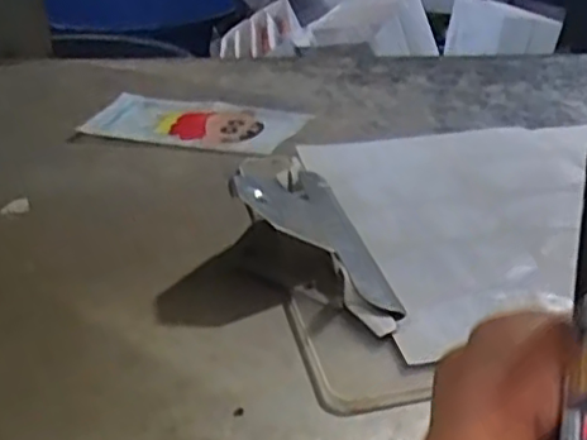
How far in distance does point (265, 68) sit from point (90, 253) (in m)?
0.297

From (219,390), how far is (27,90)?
370mm

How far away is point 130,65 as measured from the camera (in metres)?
0.655

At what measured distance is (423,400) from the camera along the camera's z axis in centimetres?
27.9

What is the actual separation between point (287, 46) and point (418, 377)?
3.929ft

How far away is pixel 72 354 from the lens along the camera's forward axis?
30.5 cm

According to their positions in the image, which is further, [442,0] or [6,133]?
[442,0]

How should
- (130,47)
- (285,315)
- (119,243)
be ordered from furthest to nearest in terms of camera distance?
1. (130,47)
2. (119,243)
3. (285,315)

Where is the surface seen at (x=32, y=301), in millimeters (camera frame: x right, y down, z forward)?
(-114, 36, 339)

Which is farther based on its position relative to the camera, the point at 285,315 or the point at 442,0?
the point at 442,0

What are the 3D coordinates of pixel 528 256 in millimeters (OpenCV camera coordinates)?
(112, 17, 362)

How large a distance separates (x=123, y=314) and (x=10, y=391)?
0.196 ft

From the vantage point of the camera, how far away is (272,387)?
11.25 inches

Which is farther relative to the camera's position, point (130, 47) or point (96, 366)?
point (130, 47)

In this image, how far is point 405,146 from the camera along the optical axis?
1.592 ft

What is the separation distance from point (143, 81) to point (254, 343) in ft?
1.177

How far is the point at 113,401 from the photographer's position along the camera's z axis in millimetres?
283

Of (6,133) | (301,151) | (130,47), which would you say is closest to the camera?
(301,151)

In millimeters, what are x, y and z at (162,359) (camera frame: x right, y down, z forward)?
(-51, 55, 304)

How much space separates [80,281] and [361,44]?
0.969 m

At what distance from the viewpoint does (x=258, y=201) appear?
13.94 inches

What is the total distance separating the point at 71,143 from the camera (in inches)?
19.61

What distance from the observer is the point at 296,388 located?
284 millimetres
